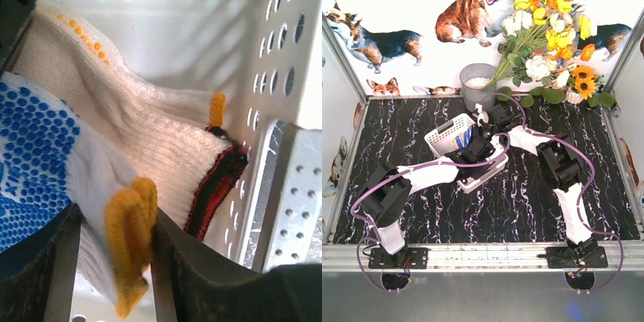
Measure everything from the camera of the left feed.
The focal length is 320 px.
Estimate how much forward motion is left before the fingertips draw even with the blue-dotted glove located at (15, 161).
0.3 in

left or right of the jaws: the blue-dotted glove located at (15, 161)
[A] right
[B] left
[B] left

